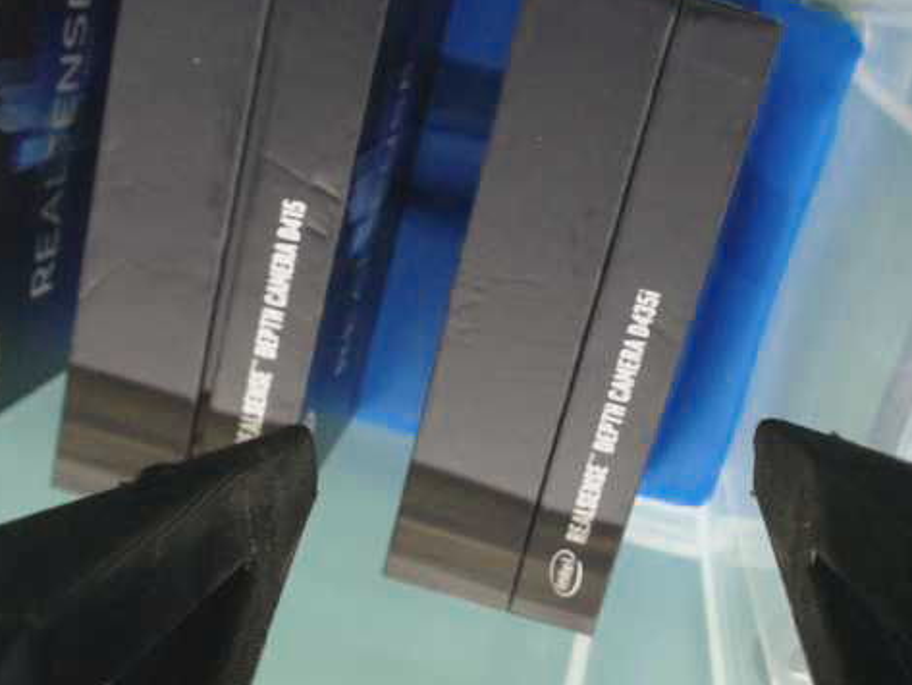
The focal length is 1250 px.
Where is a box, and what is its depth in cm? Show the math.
Position in the image: (184, 74)
Edges: (94, 189), (231, 214)
Span in the image = sqrt((231 - 94)^2 + (214 - 189)^2) = 139 px
Actual span ≈ 3.0 cm
Distance from the camera = focal length * actual span / span in the image = 1250 * 3.0 / 139 = 27.0 cm
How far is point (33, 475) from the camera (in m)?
0.315
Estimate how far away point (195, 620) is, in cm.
12.9
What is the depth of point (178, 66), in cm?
26.0
